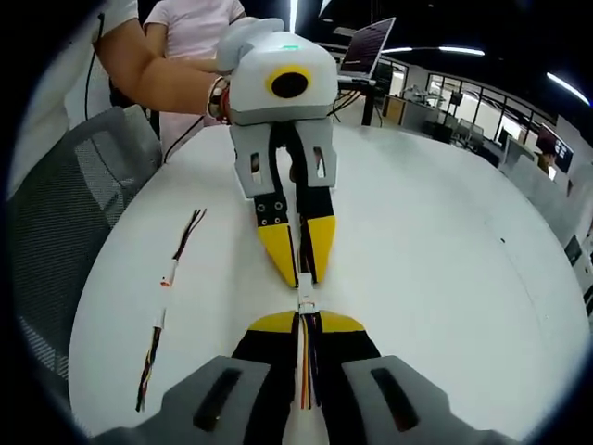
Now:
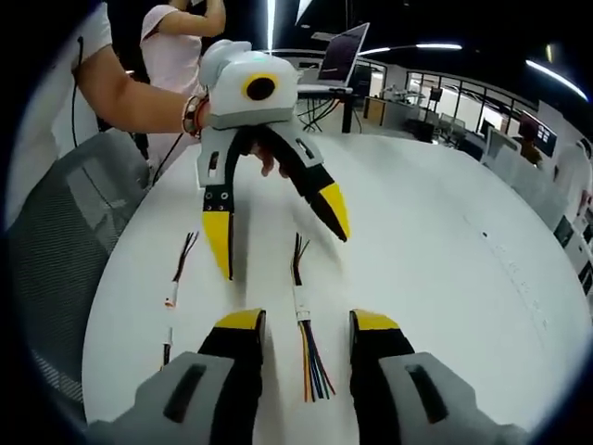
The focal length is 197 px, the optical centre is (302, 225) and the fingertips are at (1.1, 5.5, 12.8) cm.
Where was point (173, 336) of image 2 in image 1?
[165, 319]
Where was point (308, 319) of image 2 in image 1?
[312, 312]
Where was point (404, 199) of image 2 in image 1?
[423, 196]
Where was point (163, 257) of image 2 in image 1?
[165, 233]
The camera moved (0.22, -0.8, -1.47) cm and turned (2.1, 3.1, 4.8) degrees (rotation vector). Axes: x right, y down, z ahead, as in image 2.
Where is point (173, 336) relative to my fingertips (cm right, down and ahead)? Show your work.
In image 1: (165, 319)
Lens distortion: too large to triangulate
Estimated depth ≈ 12.2 cm
Right of the camera ≈ -11.2 cm
Down from the camera ≈ 9.6 cm
Offset = (right, down, depth) - fingertips = (-11.2, 9.6, 12.2) - (1.1, 5.5, 12.8) = (-12.3, 4.1, -0.6) cm
Would the fingertips close on that exact spot? no
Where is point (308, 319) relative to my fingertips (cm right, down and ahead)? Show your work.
In image 1: (312, 312)
Lens distortion: small
Corrected for the turn = (312, 312) rotated by (-2.1, -3.1, -4.8) degrees = (309, 320)
Shift in x = 309 - 308 = 1 px, too small to triangulate
Estimated depth ≈ 14.0 cm
Right of the camera ≈ 0.4 cm
Down from the camera ≈ 7.3 cm
Offset = (right, down, depth) - fingertips = (0.4, 7.3, 14.0) - (1.1, 5.5, 12.8) = (-0.7, 1.8, 1.2) cm
Would the fingertips close on that exact spot? maybe
